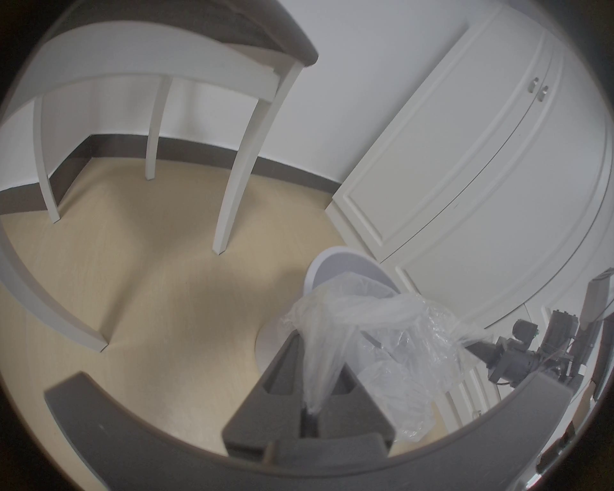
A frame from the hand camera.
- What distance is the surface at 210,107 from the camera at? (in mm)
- 422 millimetres.
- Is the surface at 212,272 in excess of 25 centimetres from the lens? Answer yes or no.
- Yes
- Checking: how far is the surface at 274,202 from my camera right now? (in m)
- The camera is 0.671 metres from the surface at 274,202.
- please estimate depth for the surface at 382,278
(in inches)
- I'd say 10.6 inches.
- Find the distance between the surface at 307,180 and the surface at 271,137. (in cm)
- Around 35.1 centimetres, point to point.
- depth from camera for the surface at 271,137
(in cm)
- I'd say 63.4 centimetres.
